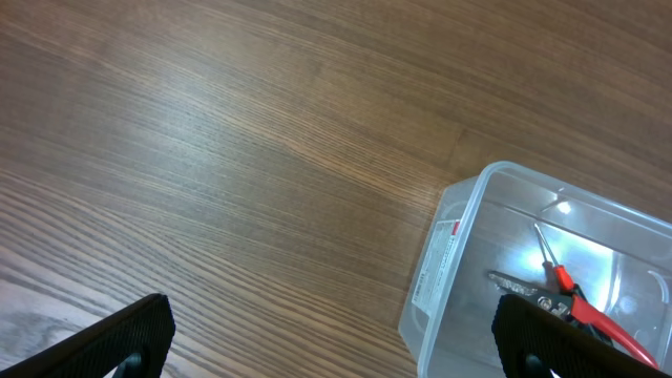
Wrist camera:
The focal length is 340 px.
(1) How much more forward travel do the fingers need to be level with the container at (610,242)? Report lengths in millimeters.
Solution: about 237 millimeters
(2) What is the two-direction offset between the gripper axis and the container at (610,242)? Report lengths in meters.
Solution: 0.300 meters to the right; 0.142 meters down
